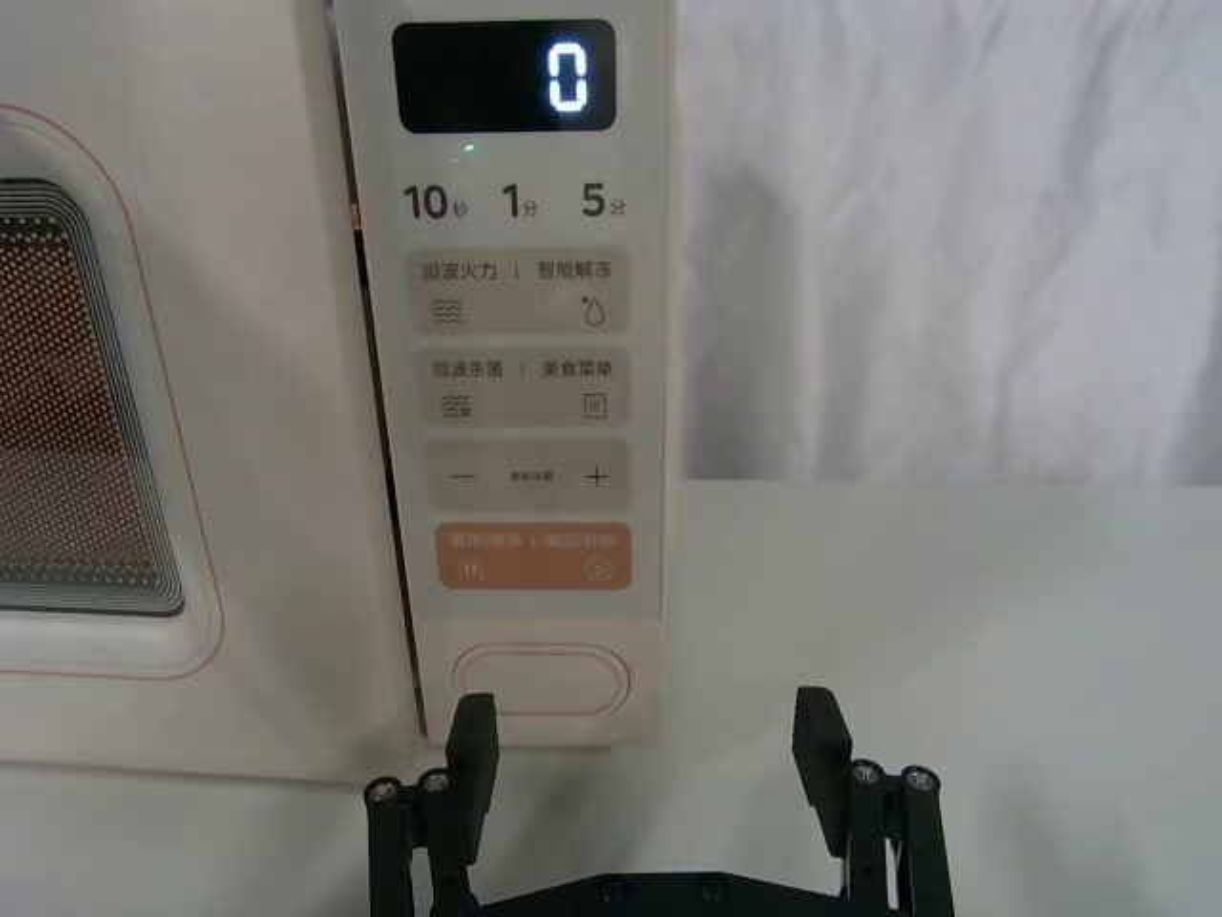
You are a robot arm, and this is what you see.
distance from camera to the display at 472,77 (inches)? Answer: 7.0
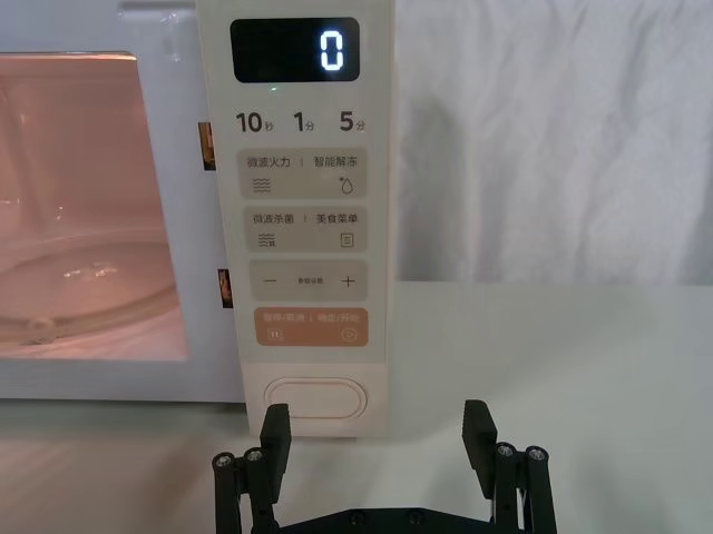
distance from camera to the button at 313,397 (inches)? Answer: 9.7
